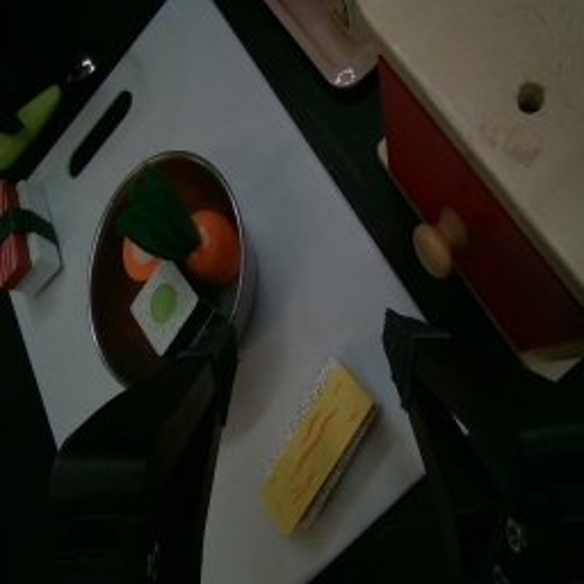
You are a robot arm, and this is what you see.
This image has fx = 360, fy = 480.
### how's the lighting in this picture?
pretty dim and dark

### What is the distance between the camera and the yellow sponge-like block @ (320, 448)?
Around 195 millimeters

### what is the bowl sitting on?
a white cutting board

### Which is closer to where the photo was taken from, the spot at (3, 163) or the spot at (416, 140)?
The spot at (416, 140)

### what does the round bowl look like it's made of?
it looks like it's made of shiny metal.

